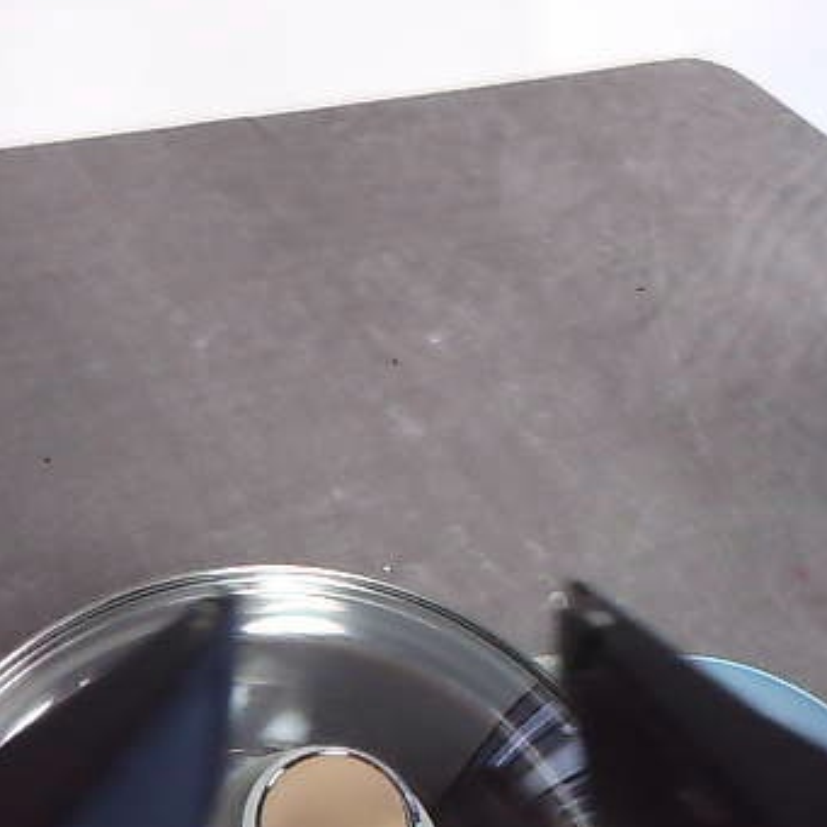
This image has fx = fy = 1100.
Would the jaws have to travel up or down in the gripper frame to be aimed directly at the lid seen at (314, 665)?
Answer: down
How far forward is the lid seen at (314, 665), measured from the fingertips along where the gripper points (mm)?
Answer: 228
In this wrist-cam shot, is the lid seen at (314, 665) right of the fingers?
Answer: no
